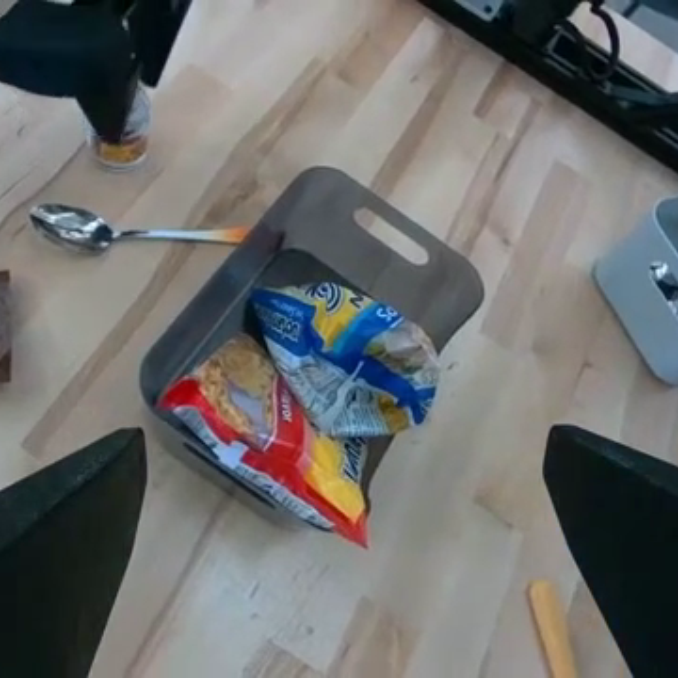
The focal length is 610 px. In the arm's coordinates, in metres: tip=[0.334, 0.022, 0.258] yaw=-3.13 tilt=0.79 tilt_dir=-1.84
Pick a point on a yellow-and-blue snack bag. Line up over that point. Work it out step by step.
Yellow-and-blue snack bag: pixel (353, 355)
Going straight down, the gripper lands at: (184, 556)
Gap right in the picture ≈ 0.070 m
Gap up in the picture ≈ 0.093 m
Picture right, in the arm's axes = (cos(yaw), sin(yaw)) = (cos(-3.13), sin(-3.13)) = (-1.000, -0.012)
Picture up, in the arm's axes = (-sin(yaw), cos(yaw)) = (0.012, -1.000)
Move = gap right × picture right + gap up × picture up = 0.070 × (-1.000, -0.012) + 0.093 × (0.012, -1.000) = (-0.069, -0.094) m
Goal = tip + move = (0.334, 0.022) + (-0.069, -0.094) = (0.265, -0.072) m
Distance to move = √((-0.069)² + (-0.094)²) = 0.117 m
Already lined up (within 0.02 m)? 0.117 ≥ 0.02, so no
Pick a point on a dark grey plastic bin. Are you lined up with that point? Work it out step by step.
Dark grey plastic bin: pixel (307, 245)
Going straight down, the gripper lands at: (184, 556)
Gap right in the picture ≈ 0.073 m
Gap up in the picture ≈ 0.213 m
Picture right, in the arm's axes = (cos(yaw), sin(yaw)) = (cos(-3.13), sin(-3.13)) = (-1.000, -0.012)
Picture up, in the arm's axes = (-sin(yaw), cos(yaw)) = (0.012, -1.000)
Move = gap right × picture right + gap up × picture up = 0.073 × (-1.000, -0.012) + 0.213 × (0.012, -1.000) = (-0.070, -0.214) m
Goal = tip + move = (0.334, 0.022) + (-0.070, -0.214) = (0.264, -0.192) m
Distance to move = √((-0.070)² + (-0.214)²) = 0.225 m
Lined up (within 0.02 m)? 0.225 ≥ 0.02, so no
